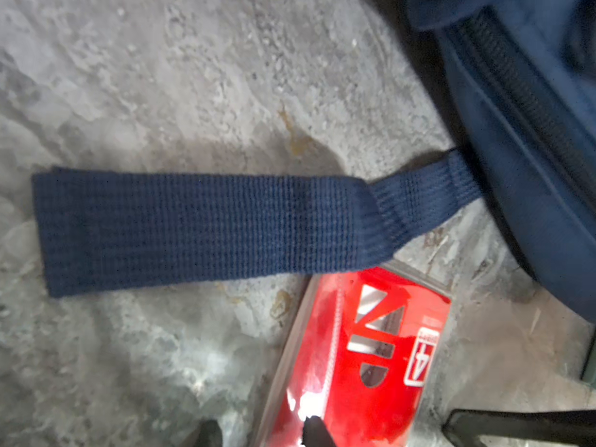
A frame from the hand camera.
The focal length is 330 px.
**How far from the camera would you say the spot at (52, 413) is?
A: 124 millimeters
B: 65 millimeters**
B: 65 millimeters

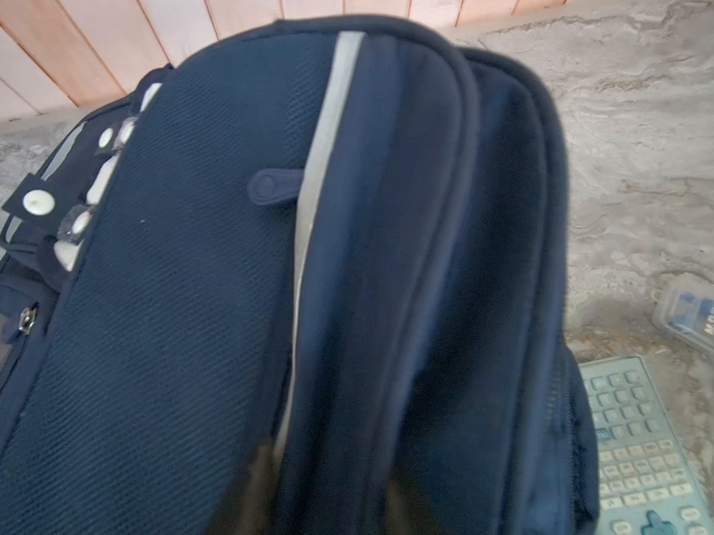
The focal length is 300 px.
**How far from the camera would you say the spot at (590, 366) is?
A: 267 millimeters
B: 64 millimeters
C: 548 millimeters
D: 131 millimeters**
A: 267 millimeters

